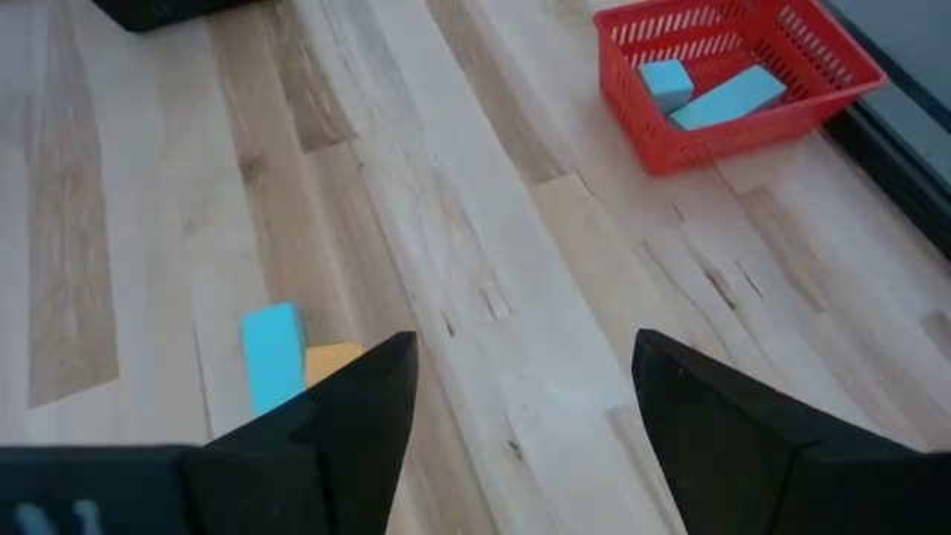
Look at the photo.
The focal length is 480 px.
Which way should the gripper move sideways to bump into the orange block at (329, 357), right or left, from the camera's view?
left

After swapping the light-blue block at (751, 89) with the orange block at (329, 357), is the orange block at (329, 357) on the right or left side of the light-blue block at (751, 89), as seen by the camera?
right

